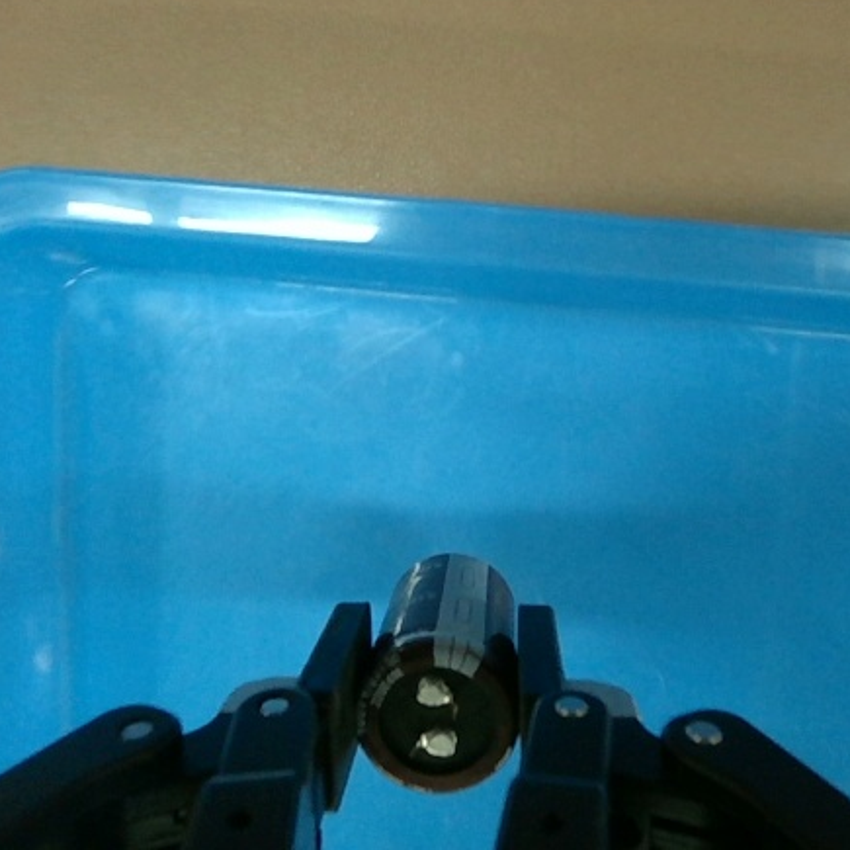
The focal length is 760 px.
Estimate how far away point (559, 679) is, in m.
0.130
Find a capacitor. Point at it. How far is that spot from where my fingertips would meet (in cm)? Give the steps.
Where the fingertips would meet: pixel (441, 675), depth: about 16.4 cm
Capacitor: pixel (440, 688), depth: about 13.4 cm
Forward = object depth - fingertip depth = 13.4 - 16.4 = -3.0 cm
Right of the fingertips: about 0.2 cm
Down from the fingertips: about -0.9 cm
Straight-line distance = sqrt(forward^2 + right^2 + down^2) = sqrt((-3.0)^2 + 0.2^2 + (-0.9)^2) = 3.1 cm
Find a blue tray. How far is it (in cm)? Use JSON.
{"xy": [792, 477], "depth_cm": 21.2}
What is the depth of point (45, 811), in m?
0.092
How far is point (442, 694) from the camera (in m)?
0.134
